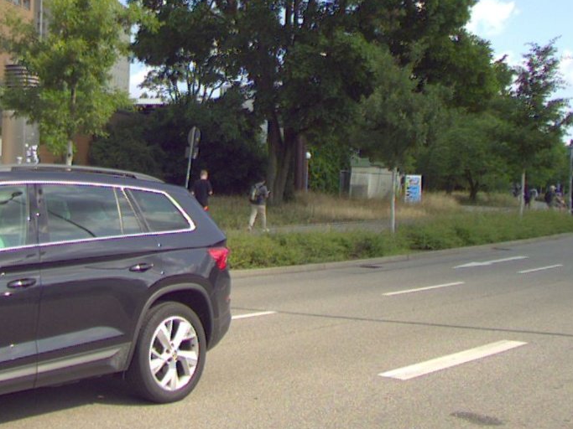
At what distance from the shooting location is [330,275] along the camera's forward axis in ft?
53.2

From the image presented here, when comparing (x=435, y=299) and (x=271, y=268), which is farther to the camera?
(x=271, y=268)

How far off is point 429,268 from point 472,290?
408cm

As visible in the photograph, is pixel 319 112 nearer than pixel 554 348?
No

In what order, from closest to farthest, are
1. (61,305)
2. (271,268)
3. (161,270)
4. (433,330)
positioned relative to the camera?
(61,305)
(161,270)
(433,330)
(271,268)

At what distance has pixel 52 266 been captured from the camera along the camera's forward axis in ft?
16.9

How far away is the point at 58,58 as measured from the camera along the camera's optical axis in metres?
12.3

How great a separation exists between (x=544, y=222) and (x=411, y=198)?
1339 centimetres

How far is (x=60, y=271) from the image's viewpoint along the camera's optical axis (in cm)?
517

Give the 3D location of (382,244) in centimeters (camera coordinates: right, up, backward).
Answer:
(214, -66, -2074)

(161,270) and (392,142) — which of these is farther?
(392,142)

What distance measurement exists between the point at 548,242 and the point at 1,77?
2086 cm

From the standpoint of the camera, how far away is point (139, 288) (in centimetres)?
569

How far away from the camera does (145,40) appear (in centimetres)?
3901

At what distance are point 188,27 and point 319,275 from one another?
2187 centimetres

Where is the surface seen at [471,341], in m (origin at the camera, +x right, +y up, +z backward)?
(1.82, -1.26, -9.28)

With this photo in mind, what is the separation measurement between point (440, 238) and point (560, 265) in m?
4.22

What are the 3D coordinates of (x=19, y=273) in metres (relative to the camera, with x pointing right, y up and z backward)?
(-1.64, -0.36, -4.99)

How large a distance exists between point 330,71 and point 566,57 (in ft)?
27.3

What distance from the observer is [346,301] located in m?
12.2

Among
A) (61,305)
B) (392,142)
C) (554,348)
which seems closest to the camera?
(61,305)

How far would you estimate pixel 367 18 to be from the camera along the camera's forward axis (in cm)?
3536

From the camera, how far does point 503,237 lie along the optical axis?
90.5 ft
